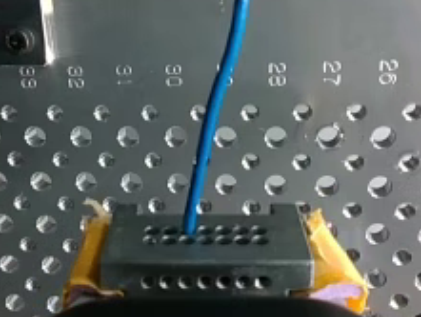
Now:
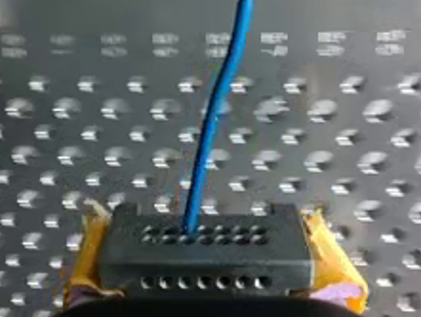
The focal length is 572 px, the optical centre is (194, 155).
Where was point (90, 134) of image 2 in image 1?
[146, 161]
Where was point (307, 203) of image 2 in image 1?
hidden
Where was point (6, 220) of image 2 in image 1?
[63, 246]
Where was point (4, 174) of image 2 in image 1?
[62, 200]
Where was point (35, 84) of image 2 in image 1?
[97, 113]
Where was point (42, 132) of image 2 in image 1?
[103, 160]
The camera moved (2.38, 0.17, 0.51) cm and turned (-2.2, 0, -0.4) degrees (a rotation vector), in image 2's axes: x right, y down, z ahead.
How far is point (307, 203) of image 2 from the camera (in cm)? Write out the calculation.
In image 1: hidden, so can't triangulate
Estimated depth ≈ 22.7 cm
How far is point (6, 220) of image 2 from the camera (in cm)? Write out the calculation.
In image 1: (63, 246)
Lens distortion: small
Corrected for the turn = (63, 246) rotated by (2.2, 0, 0.4) degrees = (63, 223)
Disparity in x = 63 - 6 = 57 px
Pixels from centre = 63 - 194 = -131 px
Depth = (focal length · move right - pixels from centre · move ahead) / disparity = (572 · 2.38 - (-131) · 0.51) / 57 = (1361.36 - (-66.81)) / 57 = 1428.17 / 57 = 25.1 cm
